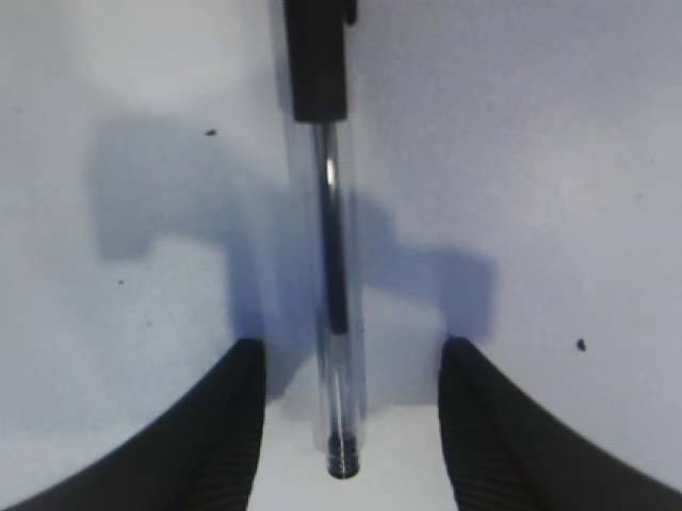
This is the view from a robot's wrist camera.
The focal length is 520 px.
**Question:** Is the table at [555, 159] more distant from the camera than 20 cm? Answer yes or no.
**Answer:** no

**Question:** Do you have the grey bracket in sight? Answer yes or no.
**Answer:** no

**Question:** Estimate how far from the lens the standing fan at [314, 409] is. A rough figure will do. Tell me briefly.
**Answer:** There isn't a standing fan in this view.

